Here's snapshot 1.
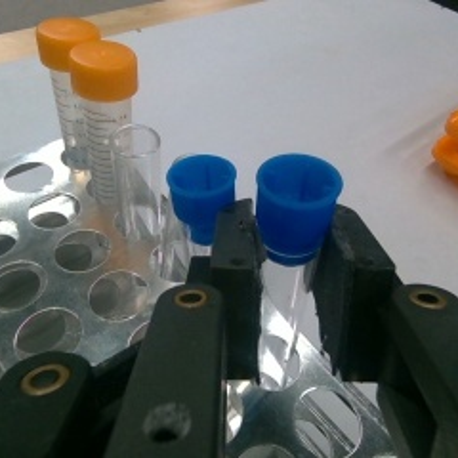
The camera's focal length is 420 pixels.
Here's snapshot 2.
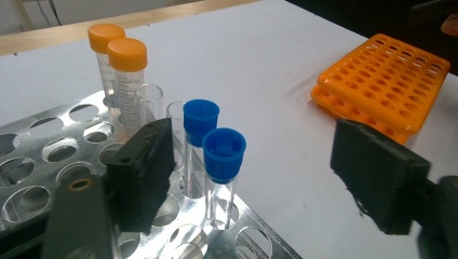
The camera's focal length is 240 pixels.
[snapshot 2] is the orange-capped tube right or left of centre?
left
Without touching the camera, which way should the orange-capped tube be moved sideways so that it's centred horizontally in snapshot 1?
right
